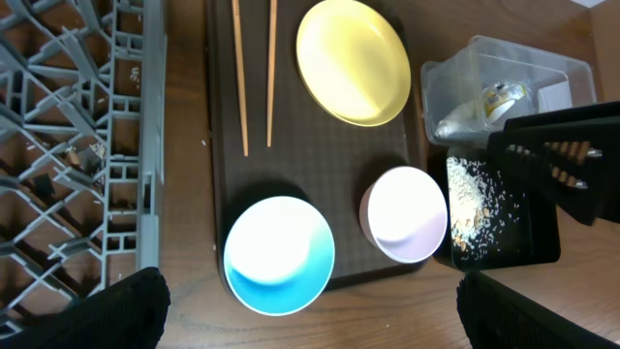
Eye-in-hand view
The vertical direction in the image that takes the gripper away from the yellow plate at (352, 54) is down.
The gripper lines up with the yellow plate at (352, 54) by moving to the right.
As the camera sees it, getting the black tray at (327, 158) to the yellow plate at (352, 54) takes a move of 37 mm to the right, 151 mm up and 36 mm forward.
